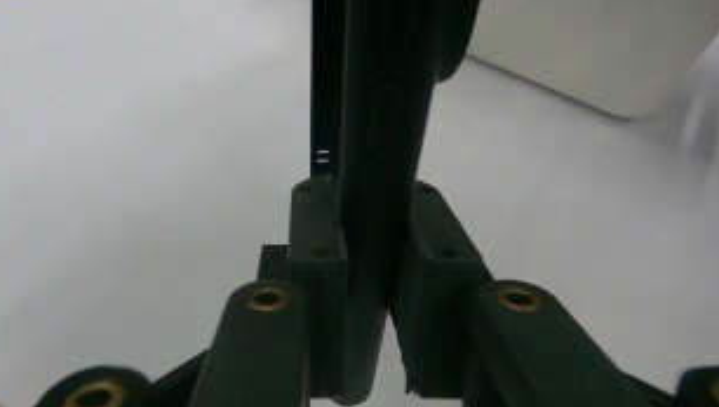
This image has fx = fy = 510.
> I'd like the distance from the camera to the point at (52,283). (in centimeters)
Around 19.1 centimeters
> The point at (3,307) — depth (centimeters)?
Around 18.1 centimeters
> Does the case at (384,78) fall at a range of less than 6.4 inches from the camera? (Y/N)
Y
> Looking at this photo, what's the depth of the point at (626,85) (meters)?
Around 0.282 meters
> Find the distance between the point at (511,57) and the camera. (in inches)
Around 12.0 inches
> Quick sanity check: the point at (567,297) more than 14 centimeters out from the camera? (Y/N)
Y
